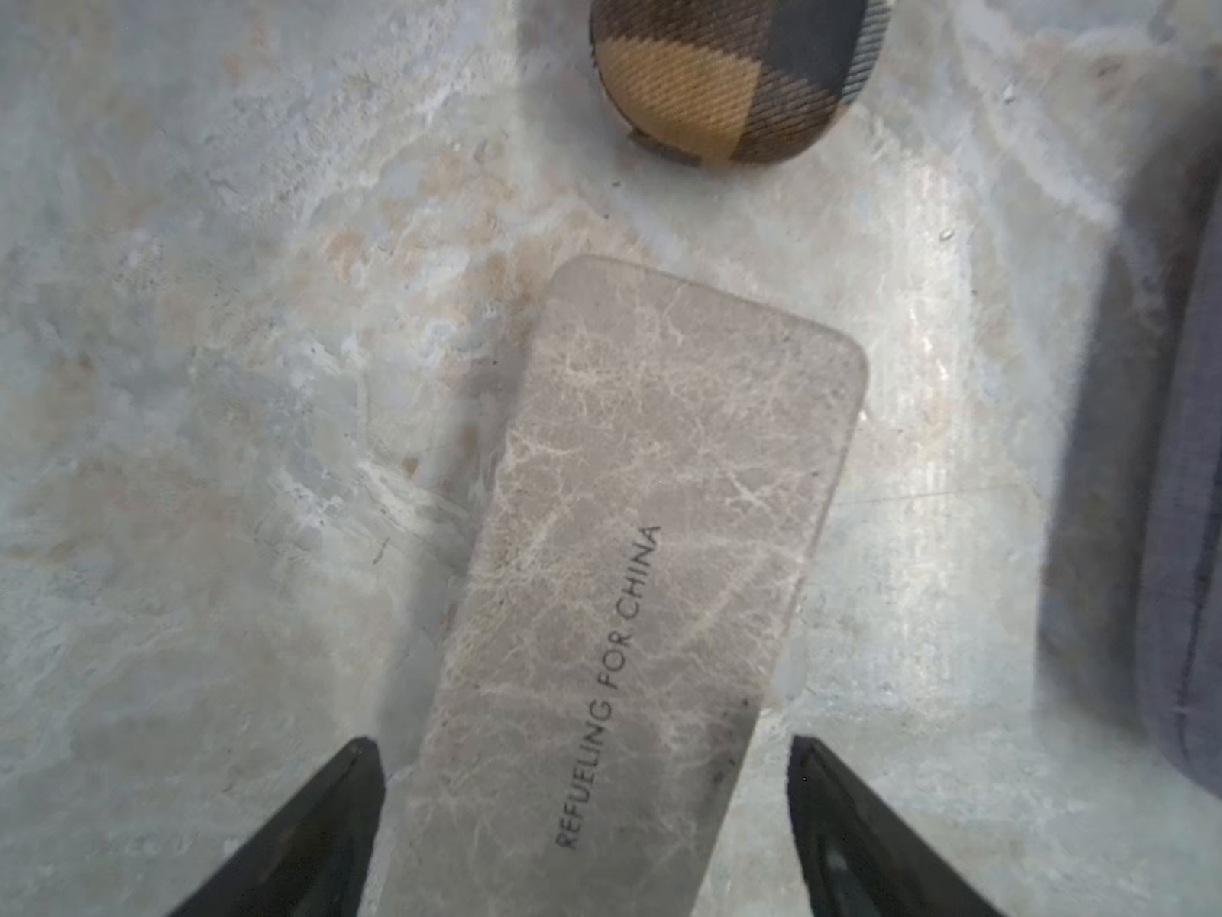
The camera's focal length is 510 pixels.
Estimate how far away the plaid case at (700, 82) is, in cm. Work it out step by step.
Physical size: about 5.2 cm
Endpoints: (602, 82), (865, 82)
Size in the image = 865 - 602 = 263 px
Distance from the camera = focal length * physical size / size in the image = 510 * 5.2 / 263 = 10.1 cm
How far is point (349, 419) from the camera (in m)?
0.137
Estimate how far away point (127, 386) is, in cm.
13.9
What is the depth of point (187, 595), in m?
0.143
